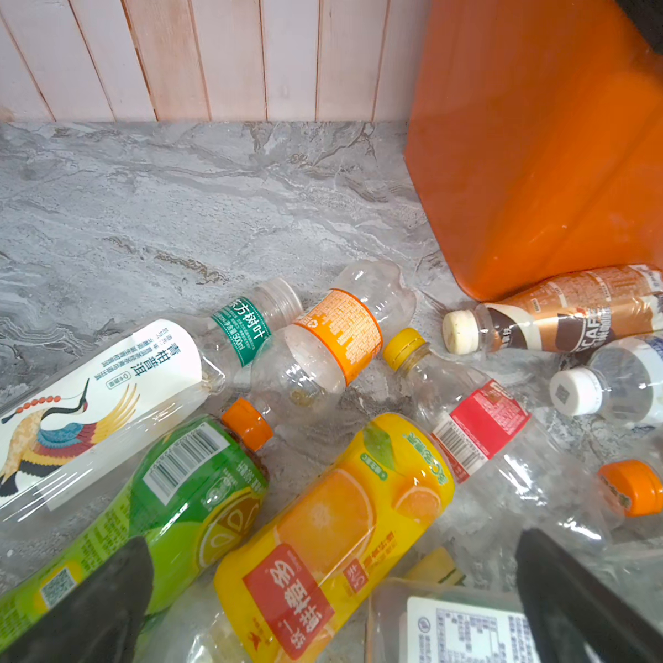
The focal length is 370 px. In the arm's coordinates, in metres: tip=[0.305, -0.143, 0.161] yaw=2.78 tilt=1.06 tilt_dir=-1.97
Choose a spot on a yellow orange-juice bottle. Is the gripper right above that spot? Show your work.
Yellow orange-juice bottle: at (291, 585)
Spot straight below the gripper: (317, 580)
Error right in the picture ≈ -0.011 m
Error up in the picture ≈ -0.001 m
Picture right, in the arm's axes = (cos(yaw), sin(yaw)) = (cos(2.78), sin(2.78)) = (-0.935, 0.354)
Picture up, in the arm's axes = (-sin(yaw), cos(yaw)) = (-0.354, -0.935)
Move = error right · picture right + error up · picture up = -0.011 · (-0.935, 0.354) + (-0.001) · (-0.354, -0.935) = (0.011, -0.003) m
New position = tip + move = (0.305, -0.143) + (0.011, -0.003) = (0.316, -0.146) m
Distance to move = √(0.011² + (-0.003)²) = 0.011 m
Lined up (within 0.02 m)? 0.011 < 0.02, so yes
